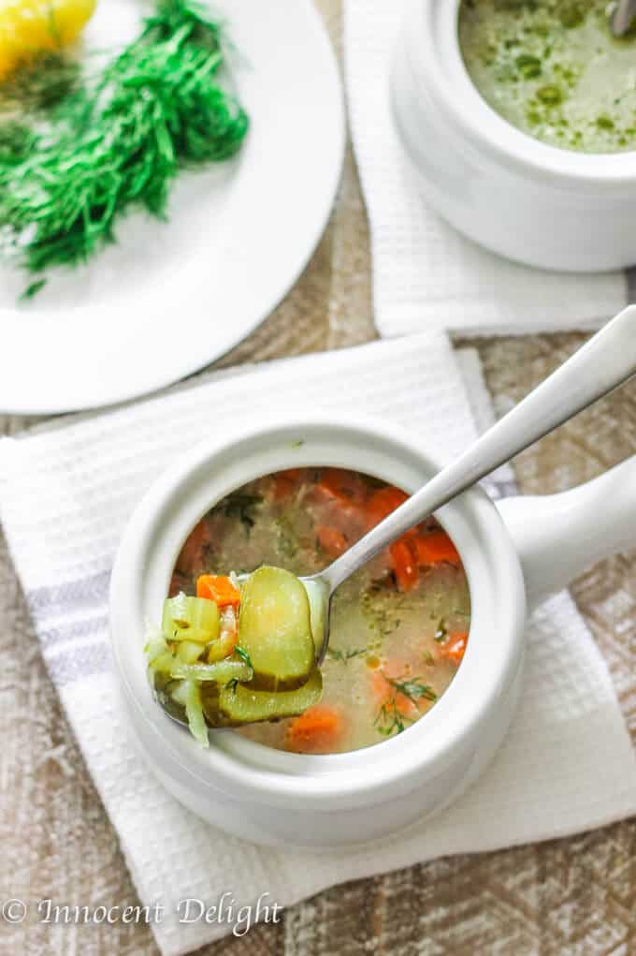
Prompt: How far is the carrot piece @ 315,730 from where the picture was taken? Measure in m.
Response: 0.535 m

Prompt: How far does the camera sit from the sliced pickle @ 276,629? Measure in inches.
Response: 20.1 in

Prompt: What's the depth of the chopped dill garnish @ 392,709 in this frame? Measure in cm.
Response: 53.9 cm

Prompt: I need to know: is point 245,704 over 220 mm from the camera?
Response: yes

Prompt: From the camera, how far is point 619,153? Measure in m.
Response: 0.613 m

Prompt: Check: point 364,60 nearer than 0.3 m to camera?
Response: no

